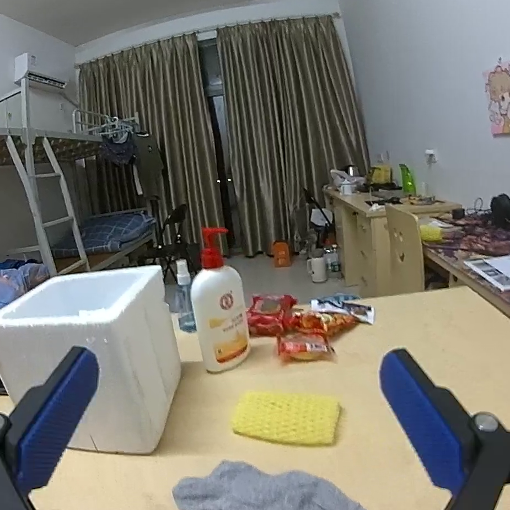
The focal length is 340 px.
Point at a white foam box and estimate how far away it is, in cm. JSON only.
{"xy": [133, 369], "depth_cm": 29.0}
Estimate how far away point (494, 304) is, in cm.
53.3
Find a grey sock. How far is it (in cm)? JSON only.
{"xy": [277, 506], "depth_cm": 22.2}
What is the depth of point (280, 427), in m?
0.31
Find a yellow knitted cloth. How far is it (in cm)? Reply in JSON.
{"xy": [285, 418], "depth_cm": 31.7}
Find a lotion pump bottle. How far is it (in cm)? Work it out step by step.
Position in the image: (220, 312)
Opposite edges: (191, 302), (244, 295)
Size in pixels = √((244 − 191)² + (302 − 295)²) = 53 px
True size ≈ 7.5 cm
Distance = focal length × true size / size in pixels = 340 × 7.5 / 53 = 48.1 cm
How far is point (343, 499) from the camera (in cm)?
20.4
